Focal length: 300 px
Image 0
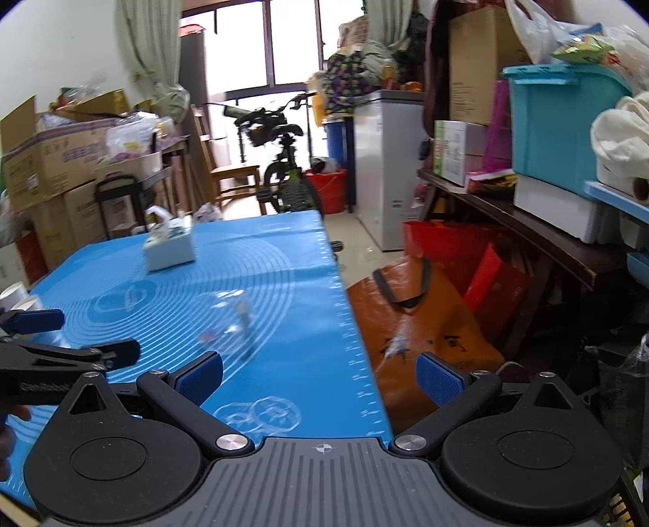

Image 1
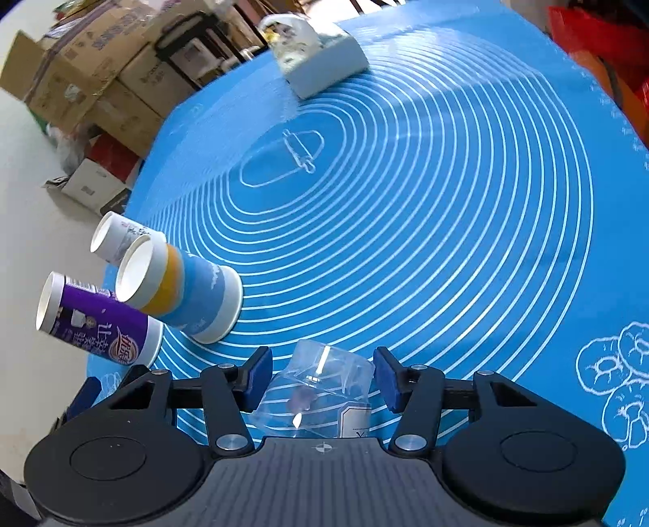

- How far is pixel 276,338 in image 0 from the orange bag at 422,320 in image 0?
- Just about 0.454 m.
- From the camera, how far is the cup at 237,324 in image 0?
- 0.334 m, roughly.
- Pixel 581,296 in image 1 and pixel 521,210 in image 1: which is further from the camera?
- I think pixel 521,210 in image 1.
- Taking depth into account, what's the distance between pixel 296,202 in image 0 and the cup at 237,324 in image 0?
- Approximately 0.546 m.
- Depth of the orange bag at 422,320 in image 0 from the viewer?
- Close to 0.669 m.
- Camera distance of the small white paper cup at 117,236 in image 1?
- About 0.269 m.
